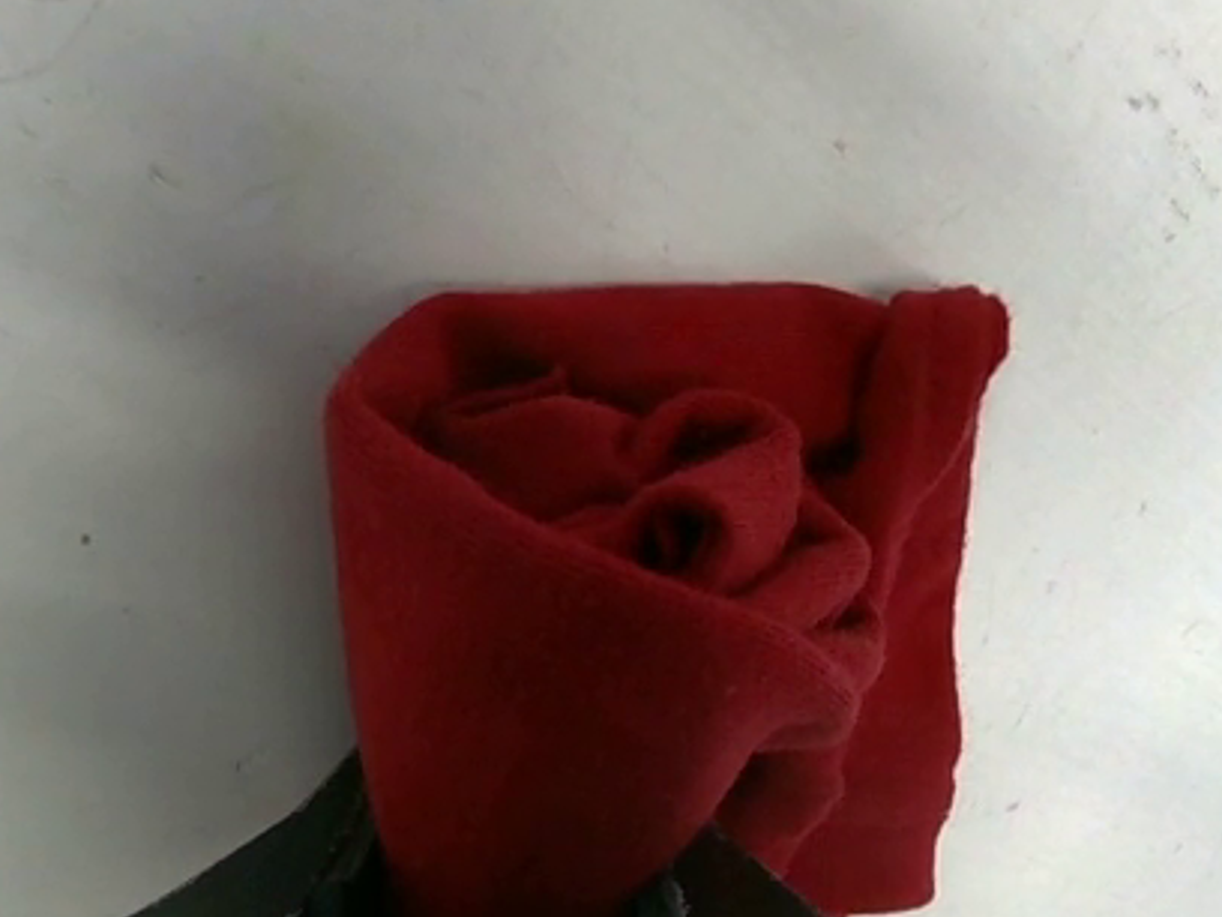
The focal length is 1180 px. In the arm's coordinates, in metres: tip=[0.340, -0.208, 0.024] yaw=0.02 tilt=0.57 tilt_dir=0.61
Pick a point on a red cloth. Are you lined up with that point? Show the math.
Red cloth: pixel (648, 522)
Where the gripper would land: (484, 695)
Gap right in the image: about 0.010 m
Gap up in the image: about 0.036 m
Image right, in the arm's axes = (cos(yaw), sin(yaw)) = (cos(0.02), sin(0.02)) = (1.000, 0.020)
Image up, in the arm's axes = (-sin(yaw), cos(yaw)) = (-0.020, 1.000)
Move = gap right * image right + gap up * image up = 0.010 * (1.000, 0.020) + 0.036 * (-0.020, 1.000) = (0.009, 0.036) m
New position = tip + move = (0.340, -0.208) + (0.009, 0.036) = (0.349, -0.172) m
Distance to move = sqrt(0.009^2 + 0.036^2) = 0.037 m
Lined up (within 0.02 m)? 0.037 >= 0.02, so no
